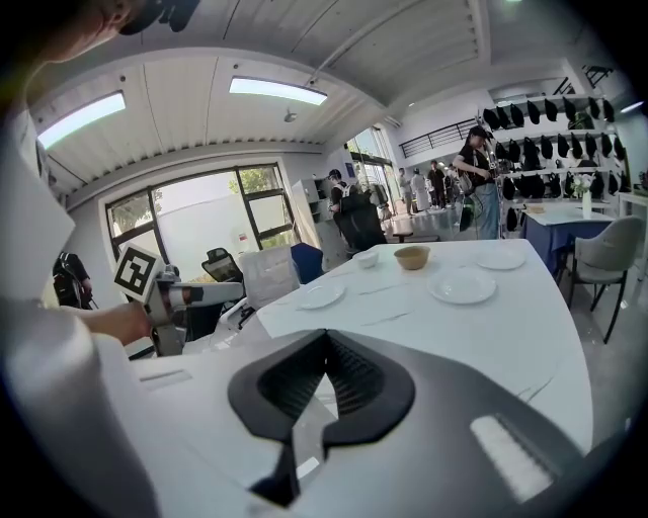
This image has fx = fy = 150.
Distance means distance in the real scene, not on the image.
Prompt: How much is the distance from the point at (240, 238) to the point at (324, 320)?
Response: Around 2.40 meters.

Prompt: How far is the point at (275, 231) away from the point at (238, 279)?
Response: Around 1.45 meters.

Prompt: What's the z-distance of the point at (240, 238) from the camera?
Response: Around 2.25 meters.

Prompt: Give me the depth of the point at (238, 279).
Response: Around 1.99 meters.

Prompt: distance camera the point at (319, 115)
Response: Around 2.24 meters.

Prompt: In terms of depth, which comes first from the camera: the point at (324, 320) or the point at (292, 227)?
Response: The point at (324, 320).

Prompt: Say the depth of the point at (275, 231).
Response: Around 3.14 meters.

